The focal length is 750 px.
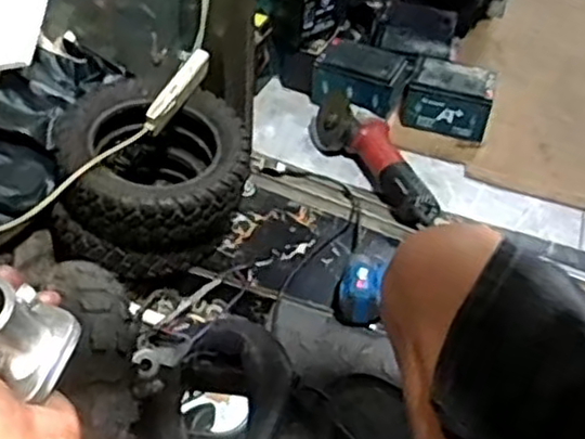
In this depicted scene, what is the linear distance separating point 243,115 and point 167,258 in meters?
0.23

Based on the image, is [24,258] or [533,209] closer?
[24,258]

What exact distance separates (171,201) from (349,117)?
16.29 inches

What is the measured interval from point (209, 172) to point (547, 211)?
1.903 feet

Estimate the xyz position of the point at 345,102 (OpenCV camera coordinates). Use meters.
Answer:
(0.094, -0.209, 1.317)

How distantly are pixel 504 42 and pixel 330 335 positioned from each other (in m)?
0.92

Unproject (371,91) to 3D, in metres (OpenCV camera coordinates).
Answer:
(0.141, -0.229, 1.322)

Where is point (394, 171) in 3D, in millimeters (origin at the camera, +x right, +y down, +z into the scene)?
(165, -77, 1194)

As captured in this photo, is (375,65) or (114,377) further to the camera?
(375,65)

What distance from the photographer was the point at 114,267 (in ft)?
3.41

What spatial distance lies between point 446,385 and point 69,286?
38.1 cm

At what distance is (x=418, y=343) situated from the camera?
2.091ft

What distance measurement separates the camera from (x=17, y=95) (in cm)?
108.2

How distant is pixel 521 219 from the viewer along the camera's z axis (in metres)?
1.21

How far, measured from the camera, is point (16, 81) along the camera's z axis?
1.08 meters

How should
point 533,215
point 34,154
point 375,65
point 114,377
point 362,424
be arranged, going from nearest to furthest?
point 114,377 → point 362,424 → point 34,154 → point 533,215 → point 375,65

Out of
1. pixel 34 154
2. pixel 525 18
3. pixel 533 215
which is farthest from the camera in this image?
pixel 525 18

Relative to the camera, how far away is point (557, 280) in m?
0.63

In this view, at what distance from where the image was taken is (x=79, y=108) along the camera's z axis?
1071 mm

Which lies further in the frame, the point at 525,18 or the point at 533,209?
the point at 525,18

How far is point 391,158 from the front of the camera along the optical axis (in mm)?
1201

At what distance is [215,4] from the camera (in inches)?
41.75

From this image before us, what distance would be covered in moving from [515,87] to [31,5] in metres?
0.90
